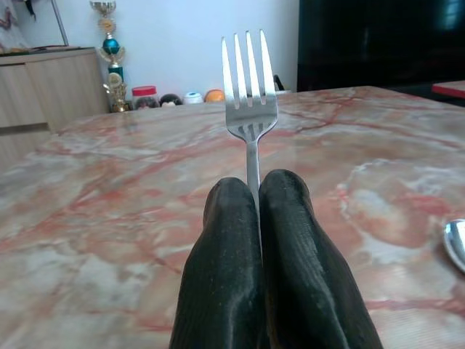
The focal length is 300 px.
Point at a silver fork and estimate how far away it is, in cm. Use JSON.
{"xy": [252, 116], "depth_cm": 13.3}
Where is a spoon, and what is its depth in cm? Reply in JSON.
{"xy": [454, 230], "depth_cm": 23.3}
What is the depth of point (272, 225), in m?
0.074
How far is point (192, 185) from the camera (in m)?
0.385
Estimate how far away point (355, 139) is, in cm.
49.1
